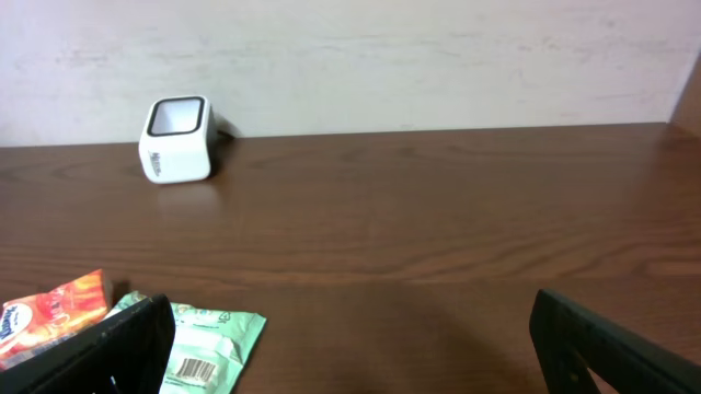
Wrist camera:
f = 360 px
Figure out the depth difference between pixel (94, 36) and the closer pixel (378, 363)
Answer in a sentence.
The gap is 0.278 m.

What distance separates pixel (372, 219) from the camera? Tell me briefly.
0.405 m.

Relative to the camera, is pixel (474, 273) nearer than pixel (80, 190)?
Yes.

distance camera pixel (469, 142)
Tell me briefly.
About 0.567 m.

Depth of pixel (153, 176) from the viewer? Tell me briefly.
Close to 0.482 m.

